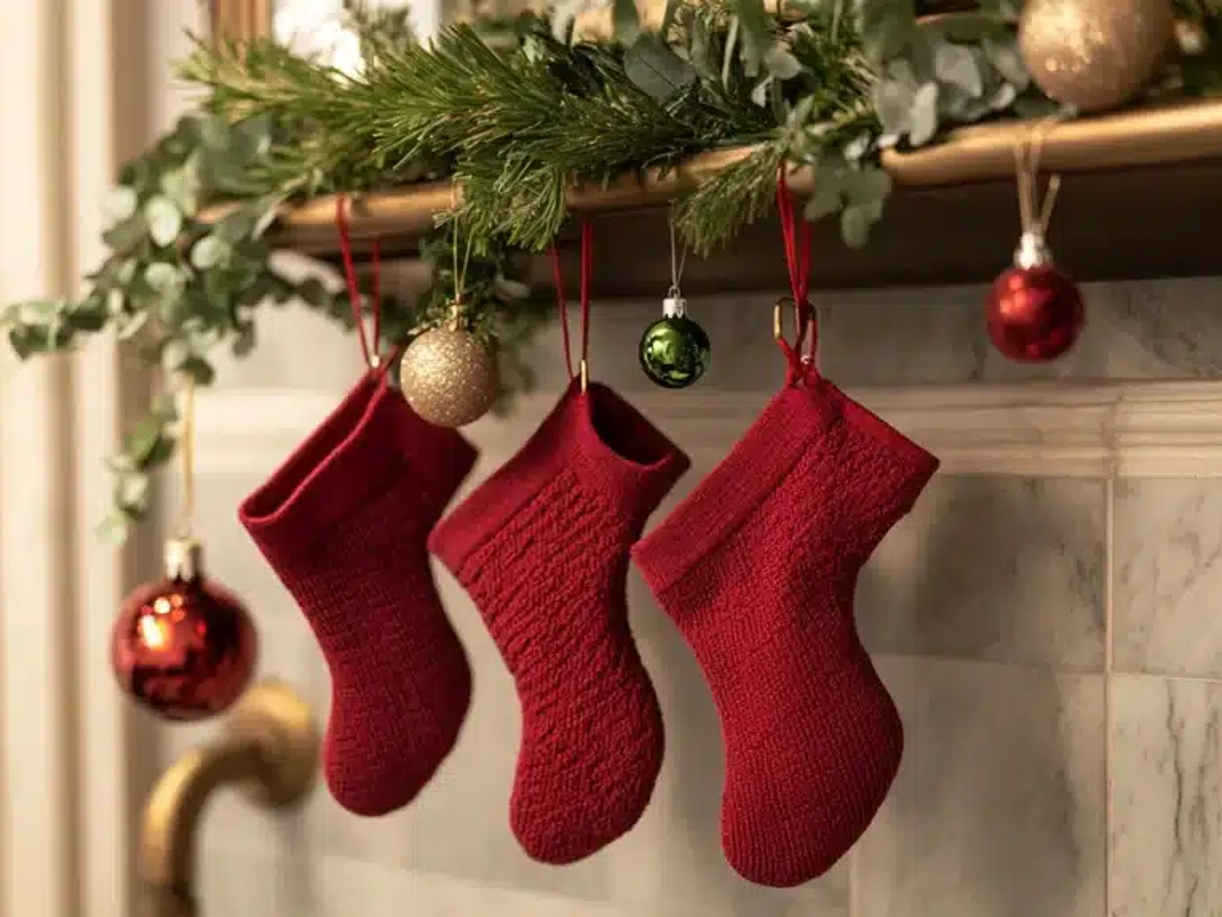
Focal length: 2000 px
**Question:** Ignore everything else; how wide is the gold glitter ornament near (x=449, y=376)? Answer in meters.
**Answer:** My estimate is 0.043 meters.

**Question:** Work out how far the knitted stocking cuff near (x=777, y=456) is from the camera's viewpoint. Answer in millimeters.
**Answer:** That's 823 millimeters.

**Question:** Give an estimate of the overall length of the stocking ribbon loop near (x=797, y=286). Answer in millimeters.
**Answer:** Best guess, 88 millimeters.

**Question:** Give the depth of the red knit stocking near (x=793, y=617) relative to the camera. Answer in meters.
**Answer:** About 0.825 meters from the camera.

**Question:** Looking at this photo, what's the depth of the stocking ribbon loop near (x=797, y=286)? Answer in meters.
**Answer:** Approximately 0.813 meters.

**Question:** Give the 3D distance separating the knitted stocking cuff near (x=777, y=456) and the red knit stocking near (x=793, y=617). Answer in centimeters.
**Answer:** That's roughly 6.6 centimeters.

